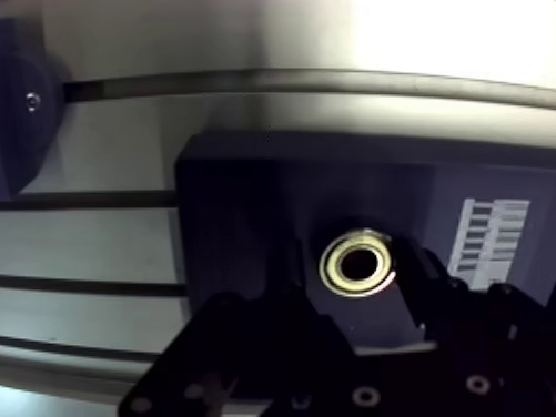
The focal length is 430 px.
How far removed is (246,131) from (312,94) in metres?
0.029

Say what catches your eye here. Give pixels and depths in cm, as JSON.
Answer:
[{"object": "dark tray", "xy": [251, 200], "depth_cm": 17.2}, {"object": "printed label", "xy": [489, 238], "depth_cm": 18.2}]

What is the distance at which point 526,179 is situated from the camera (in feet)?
0.551

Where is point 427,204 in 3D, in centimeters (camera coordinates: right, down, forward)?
(6.4, -0.2, 17.5)

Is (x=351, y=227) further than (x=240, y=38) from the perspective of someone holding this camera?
Yes

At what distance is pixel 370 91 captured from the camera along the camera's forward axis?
6.47 inches

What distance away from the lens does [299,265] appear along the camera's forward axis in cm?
15.2

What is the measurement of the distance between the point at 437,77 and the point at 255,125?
76 mm

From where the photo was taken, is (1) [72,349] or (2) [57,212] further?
(1) [72,349]

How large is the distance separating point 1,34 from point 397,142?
6.52 inches

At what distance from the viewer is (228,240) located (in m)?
0.181

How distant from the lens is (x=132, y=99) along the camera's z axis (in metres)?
0.160

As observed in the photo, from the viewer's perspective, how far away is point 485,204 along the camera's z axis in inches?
6.85

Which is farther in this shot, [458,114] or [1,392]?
[1,392]

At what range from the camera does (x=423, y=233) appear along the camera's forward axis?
7.11 inches

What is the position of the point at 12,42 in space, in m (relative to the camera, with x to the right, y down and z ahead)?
(-0.109, -0.069, 0.141)

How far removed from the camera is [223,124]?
166 millimetres

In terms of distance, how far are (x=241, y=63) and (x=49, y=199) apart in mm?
113
